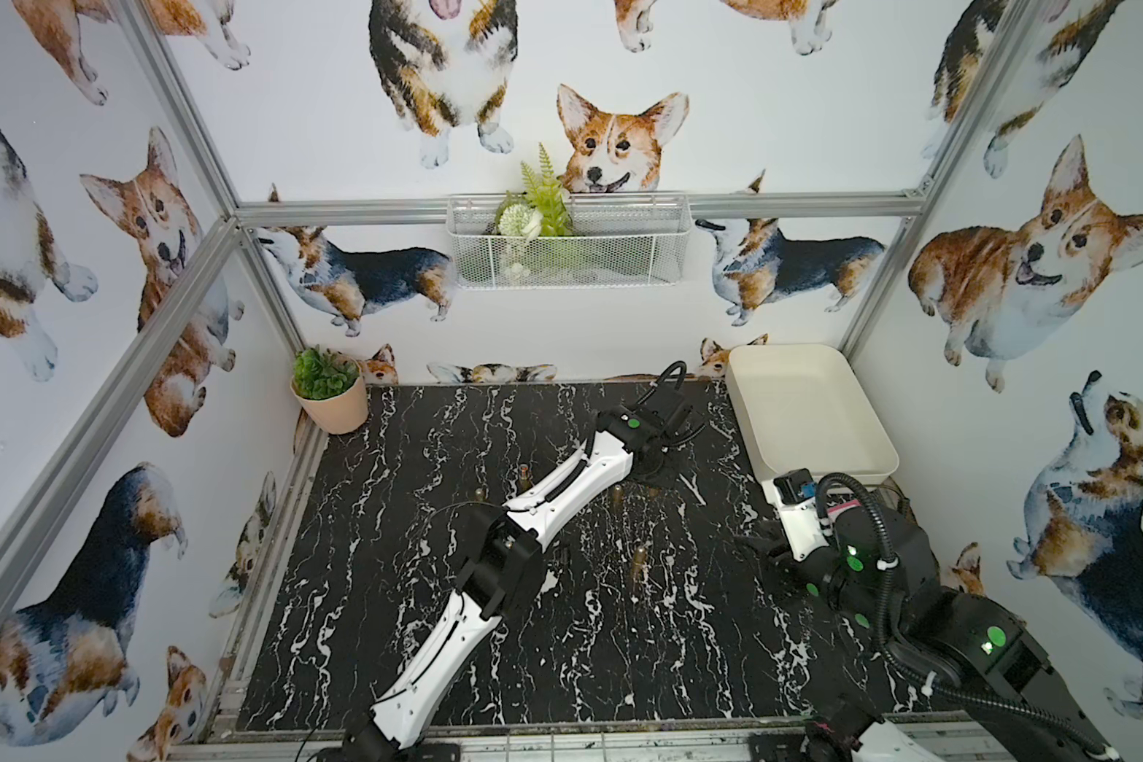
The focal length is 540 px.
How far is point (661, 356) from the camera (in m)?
1.227
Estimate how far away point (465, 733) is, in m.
0.806
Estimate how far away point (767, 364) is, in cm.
120.1
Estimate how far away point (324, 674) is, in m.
0.843
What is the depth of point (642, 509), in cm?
102.6
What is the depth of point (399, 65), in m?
0.796
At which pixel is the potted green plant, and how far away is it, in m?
(329, 383), 1.054 m
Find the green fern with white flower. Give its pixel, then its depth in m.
(544, 210), 0.832 m
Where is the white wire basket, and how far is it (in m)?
(546, 240), 0.857 m
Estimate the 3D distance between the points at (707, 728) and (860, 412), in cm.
68.7
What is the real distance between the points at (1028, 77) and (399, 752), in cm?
122.1
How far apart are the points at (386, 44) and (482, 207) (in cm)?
25.2
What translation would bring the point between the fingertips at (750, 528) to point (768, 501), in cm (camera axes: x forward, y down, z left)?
-8.3, -4.5, 0.9
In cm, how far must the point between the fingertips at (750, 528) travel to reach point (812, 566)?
12.1
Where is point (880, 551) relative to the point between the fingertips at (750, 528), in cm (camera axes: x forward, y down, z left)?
-21.6, -1.8, -3.6
